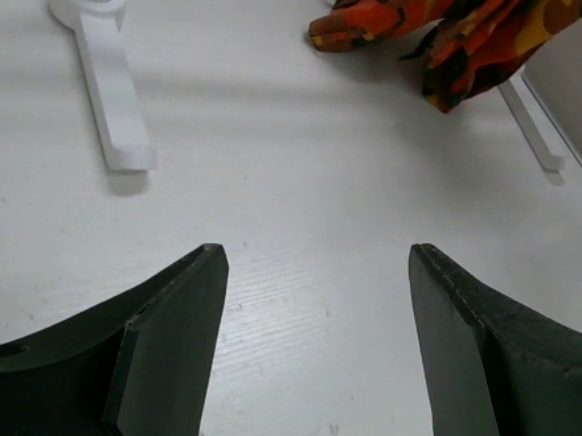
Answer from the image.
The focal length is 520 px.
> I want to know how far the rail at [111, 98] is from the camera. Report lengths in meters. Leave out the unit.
0.402
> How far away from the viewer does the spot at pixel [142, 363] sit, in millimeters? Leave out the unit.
89
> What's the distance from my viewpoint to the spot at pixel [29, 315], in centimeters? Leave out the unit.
32.2
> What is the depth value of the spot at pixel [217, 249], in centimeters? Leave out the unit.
14.3
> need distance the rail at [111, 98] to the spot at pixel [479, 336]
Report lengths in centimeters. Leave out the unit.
37.9
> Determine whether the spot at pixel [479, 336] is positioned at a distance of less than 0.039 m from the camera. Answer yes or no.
No.
